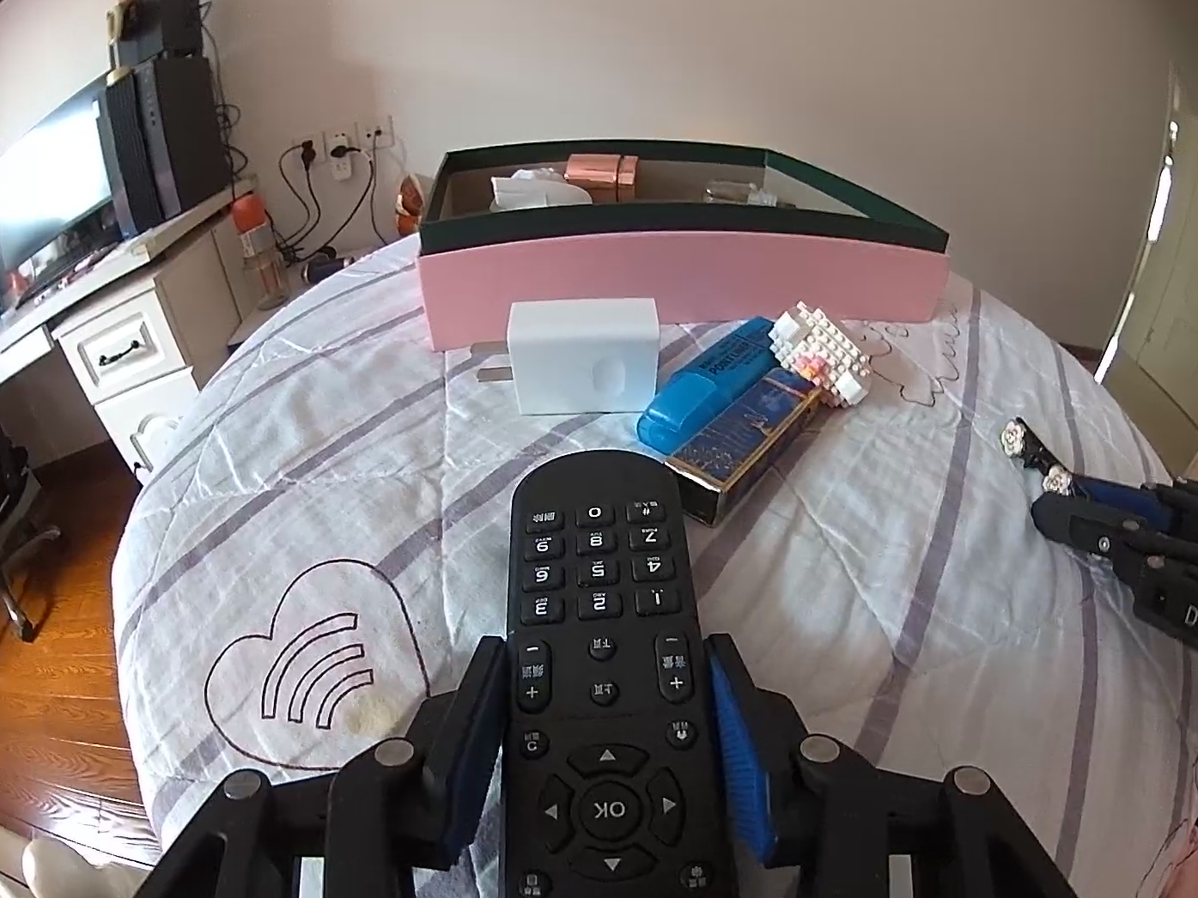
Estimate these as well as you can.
> Would shoving the clip leftward bring it closer to the middle of the picture?
A. no B. yes
B
> Which side should I shove the clip from, right or left, so it slides out of the frame across the closer side edge?
A. right B. left
B
> Looking from the bottom of the picture upward, is the white charger seen earlier than the black remote control?
A. no B. yes
A
> With focus locked on the black remote control, does the clip sit behind the focus or in front of the focus?
A. in front of the focus B. behind the focus
B
> Suppose the gripper picks items starting from the bottom of the frame and working up. Which of the white charger or the black remote control does it pick second?
A. the black remote control B. the white charger
B
